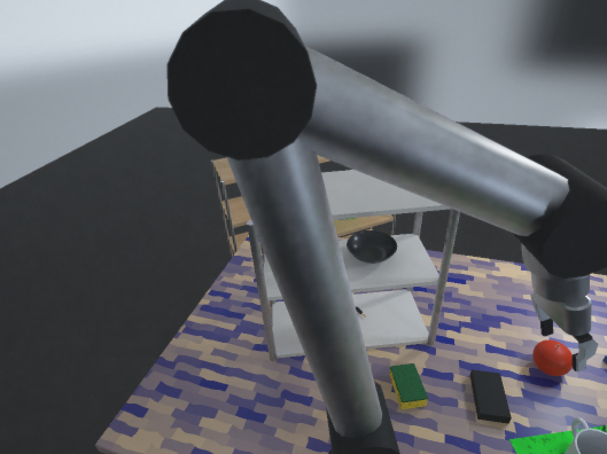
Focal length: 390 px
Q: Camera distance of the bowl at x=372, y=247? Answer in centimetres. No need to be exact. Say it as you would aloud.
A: ninety-eight centimetres
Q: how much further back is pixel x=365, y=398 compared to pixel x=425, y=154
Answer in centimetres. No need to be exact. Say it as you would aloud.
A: twenty centimetres
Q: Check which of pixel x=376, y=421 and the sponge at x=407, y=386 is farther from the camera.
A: the sponge at x=407, y=386
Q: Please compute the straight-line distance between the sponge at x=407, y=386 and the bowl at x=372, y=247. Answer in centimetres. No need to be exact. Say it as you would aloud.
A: thirty-three centimetres
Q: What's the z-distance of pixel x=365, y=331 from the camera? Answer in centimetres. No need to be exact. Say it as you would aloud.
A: one hundred two centimetres
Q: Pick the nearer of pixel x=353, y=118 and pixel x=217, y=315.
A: pixel x=353, y=118
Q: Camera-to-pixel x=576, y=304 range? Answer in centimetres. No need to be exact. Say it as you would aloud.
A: forty-eight centimetres
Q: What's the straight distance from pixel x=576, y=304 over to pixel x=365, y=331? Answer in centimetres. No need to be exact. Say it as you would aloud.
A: sixty centimetres
